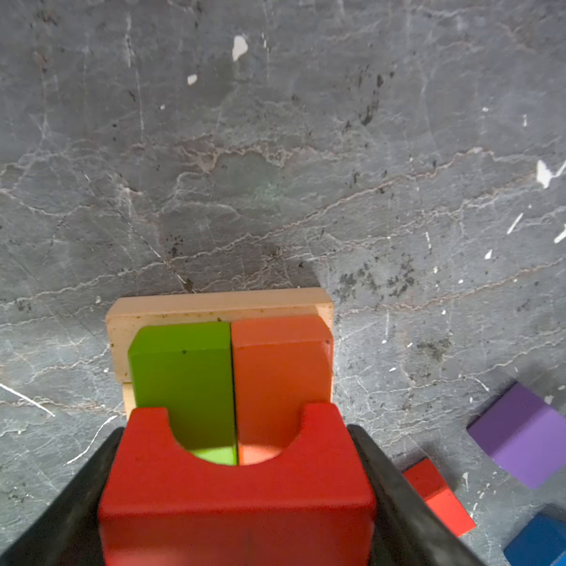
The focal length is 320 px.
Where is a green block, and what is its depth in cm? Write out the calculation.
Pixel: (179, 356)
Endpoints: (135, 398), (233, 392)
Span in pixels = √((233 − 135)² + (398 − 392)²) = 98 px
Physical span ≈ 2.9 cm
Distance from the camera = focal length × physical span / span in pixels = 320 × 2.9 / 98 = 9.5 cm
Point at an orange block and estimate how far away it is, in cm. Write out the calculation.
Pixel: (283, 348)
Endpoints: (234, 392), (331, 386)
Span in pixels = √((331 − 234)² + (392 − 386)²) = 97 px
Physical span ≈ 2.9 cm
Distance from the camera = focal length × physical span / span in pixels = 320 × 2.9 / 97 = 9.6 cm
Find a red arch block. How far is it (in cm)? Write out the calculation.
Pixel: (188, 511)
Endpoints: (106, 484), (369, 484)
Span in pixels = 369 − 106 = 263 px
Physical span ≈ 5.9 cm
Distance from the camera = focal length × physical span / span in pixels = 320 × 5.9 / 263 = 7.2 cm
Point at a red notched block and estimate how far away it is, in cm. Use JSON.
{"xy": [424, 476], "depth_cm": 13.9}
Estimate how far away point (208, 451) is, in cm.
9.7
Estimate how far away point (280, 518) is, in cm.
6.8
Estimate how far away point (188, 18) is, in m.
0.092
